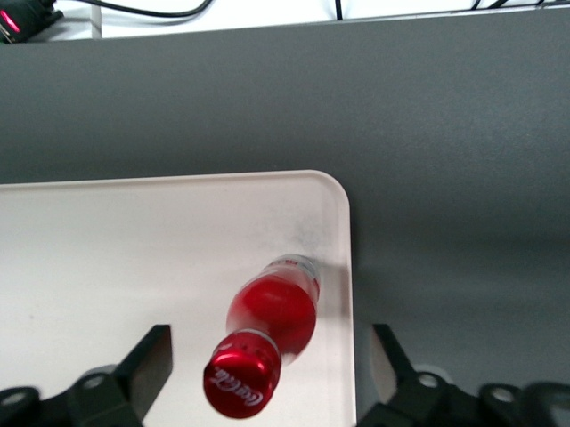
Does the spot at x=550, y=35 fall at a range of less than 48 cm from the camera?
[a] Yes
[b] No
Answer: [a]
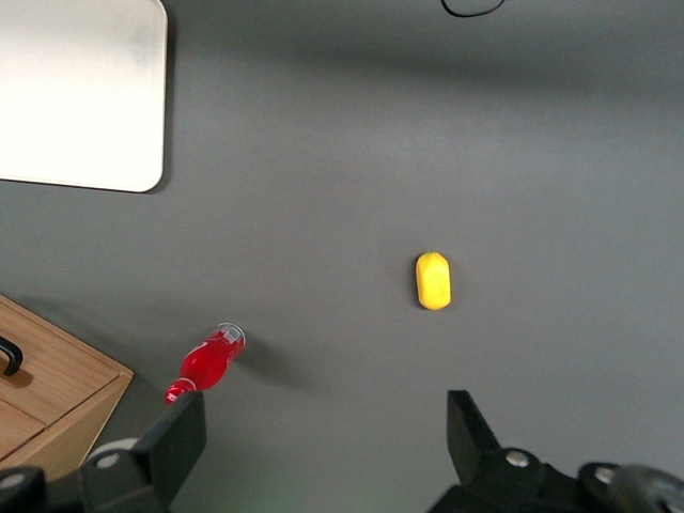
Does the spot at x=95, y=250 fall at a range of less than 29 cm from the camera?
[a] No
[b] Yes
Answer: [a]
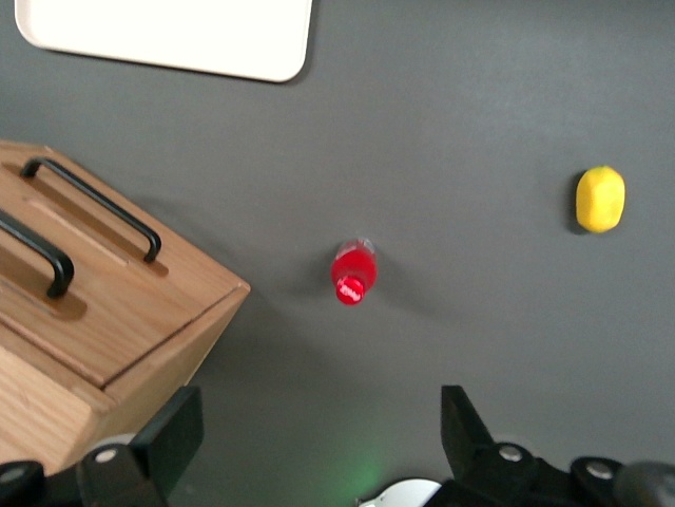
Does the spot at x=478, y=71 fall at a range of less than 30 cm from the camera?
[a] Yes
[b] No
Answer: [b]
